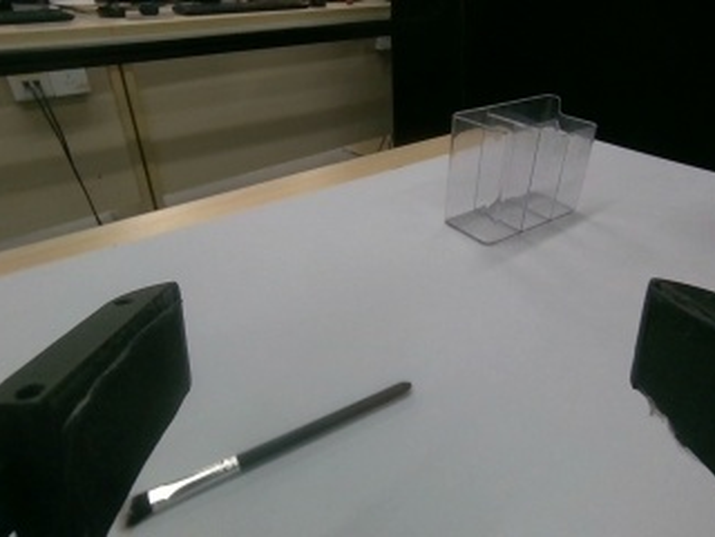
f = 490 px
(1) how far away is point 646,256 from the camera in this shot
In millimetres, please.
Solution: I'd say 400 millimetres.
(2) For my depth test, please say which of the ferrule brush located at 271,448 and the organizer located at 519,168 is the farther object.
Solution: The organizer is the farther one.
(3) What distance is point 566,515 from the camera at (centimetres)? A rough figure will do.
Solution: That's 21 centimetres.
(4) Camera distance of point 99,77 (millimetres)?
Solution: That's 1282 millimetres.
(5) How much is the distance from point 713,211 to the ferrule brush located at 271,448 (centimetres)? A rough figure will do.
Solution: About 48 centimetres.
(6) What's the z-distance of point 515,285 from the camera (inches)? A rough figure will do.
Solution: Close to 14 inches.
